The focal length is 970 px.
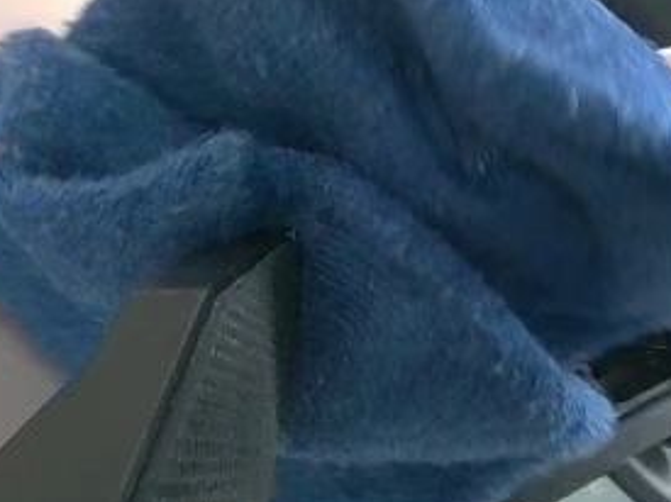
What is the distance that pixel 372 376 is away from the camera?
10.8 centimetres

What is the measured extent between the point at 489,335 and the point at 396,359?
11mm

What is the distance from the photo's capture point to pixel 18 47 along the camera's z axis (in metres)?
0.109

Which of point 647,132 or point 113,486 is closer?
point 113,486

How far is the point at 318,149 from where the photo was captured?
0.104 meters

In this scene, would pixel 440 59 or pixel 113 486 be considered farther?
pixel 440 59

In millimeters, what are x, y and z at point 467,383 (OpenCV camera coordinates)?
(14, 14, 103)

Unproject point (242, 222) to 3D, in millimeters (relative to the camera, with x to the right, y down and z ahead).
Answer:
(-9, -3, 103)

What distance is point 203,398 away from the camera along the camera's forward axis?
0.075 meters

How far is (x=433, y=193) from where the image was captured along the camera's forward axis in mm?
102

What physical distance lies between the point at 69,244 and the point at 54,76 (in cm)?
1.8

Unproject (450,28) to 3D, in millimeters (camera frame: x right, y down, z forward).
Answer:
(11, -22, 92)

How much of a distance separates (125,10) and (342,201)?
3.1 cm

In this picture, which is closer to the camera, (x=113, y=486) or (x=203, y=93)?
(x=113, y=486)

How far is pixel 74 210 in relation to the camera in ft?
0.345

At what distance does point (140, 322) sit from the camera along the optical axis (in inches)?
3.24

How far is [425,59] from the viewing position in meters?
0.097

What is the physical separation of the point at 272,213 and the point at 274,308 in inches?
0.41

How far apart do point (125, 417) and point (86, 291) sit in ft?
0.135

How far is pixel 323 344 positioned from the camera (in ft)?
0.360
